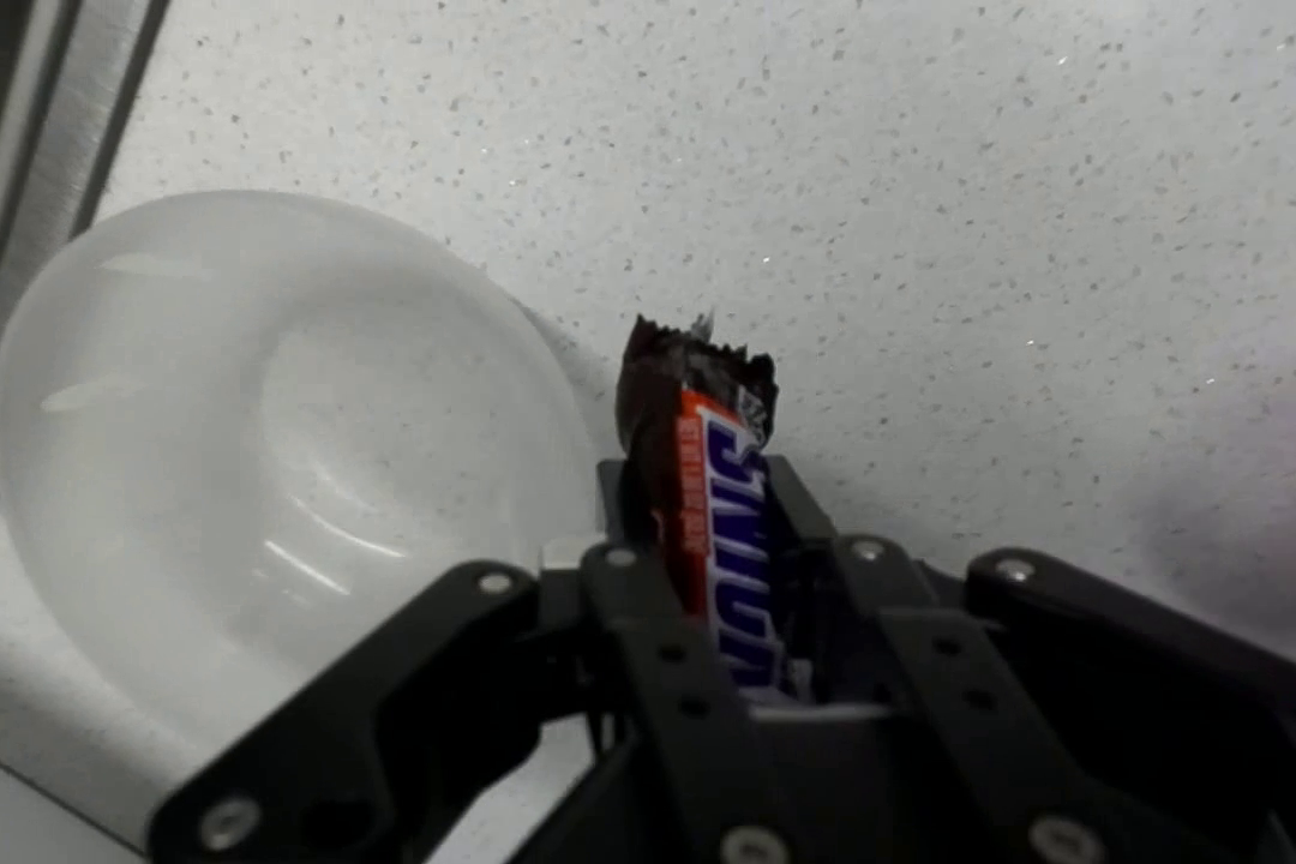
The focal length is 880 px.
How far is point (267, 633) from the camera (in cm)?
36.3
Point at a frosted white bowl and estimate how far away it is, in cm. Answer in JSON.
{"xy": [120, 481], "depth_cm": 32.7}
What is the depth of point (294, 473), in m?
0.359
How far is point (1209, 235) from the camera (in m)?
0.264
